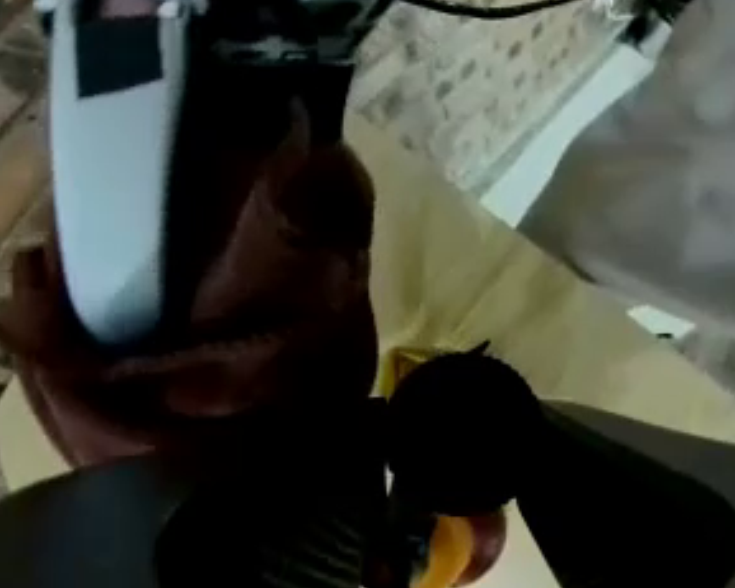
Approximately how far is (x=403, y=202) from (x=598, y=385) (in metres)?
0.213

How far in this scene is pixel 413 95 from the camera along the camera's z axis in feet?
1.875

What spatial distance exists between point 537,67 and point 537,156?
33.4 centimetres

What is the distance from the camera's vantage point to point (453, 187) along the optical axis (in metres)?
0.309

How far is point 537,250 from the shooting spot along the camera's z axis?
0.903 ft

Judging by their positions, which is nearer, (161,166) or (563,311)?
(161,166)

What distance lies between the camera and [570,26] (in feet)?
2.392

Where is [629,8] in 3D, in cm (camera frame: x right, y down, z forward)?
(85.7, -94.7, 86.5)

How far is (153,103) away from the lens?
0.076 meters

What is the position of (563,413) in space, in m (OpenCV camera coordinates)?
(0.046, 0.031, 0.085)

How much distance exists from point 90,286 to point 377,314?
0.233 meters

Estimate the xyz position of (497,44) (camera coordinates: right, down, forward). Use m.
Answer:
(0.238, -0.480, 0.608)

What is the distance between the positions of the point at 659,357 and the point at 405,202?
0.777 ft

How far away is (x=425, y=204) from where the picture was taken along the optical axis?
313 mm

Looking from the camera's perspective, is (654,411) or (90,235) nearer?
(90,235)

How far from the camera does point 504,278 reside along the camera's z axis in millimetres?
278

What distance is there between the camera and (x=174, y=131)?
0.081 meters

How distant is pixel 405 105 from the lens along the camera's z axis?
57.9cm

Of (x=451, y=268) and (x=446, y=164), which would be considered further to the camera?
(x=446, y=164)

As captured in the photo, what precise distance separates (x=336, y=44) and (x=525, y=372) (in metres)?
0.235

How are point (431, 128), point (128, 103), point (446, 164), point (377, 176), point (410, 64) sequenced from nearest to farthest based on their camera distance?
point (128, 103) < point (377, 176) < point (410, 64) < point (431, 128) < point (446, 164)

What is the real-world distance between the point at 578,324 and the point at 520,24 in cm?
67.7

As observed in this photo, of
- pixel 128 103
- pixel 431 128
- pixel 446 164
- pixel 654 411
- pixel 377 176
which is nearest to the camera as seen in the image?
pixel 128 103
